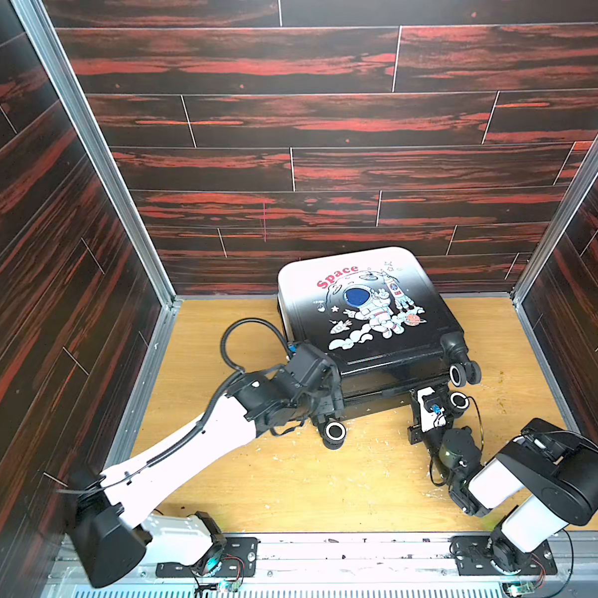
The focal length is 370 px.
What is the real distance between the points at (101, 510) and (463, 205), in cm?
100.5
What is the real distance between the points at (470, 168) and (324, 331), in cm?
55.3
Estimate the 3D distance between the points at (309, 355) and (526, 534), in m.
0.468
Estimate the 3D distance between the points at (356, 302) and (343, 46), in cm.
52.0
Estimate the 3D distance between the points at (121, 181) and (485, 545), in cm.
120.5
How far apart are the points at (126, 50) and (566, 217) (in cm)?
111.5
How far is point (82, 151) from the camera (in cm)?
84.9
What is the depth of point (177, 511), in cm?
81.6
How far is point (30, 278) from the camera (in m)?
0.685
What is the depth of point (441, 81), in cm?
75.4
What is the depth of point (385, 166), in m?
0.897
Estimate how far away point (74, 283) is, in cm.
79.5
